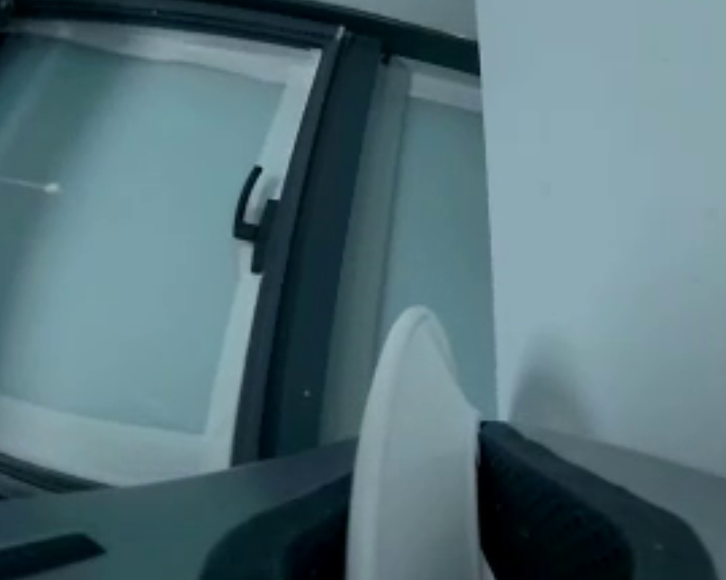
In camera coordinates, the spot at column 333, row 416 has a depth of 59 centimeters.
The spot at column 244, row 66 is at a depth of 71 centimeters.
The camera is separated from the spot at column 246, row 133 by 68 centimeters.
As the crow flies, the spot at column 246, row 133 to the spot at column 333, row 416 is 48 centimeters.
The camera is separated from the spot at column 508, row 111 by 24 centimeters.
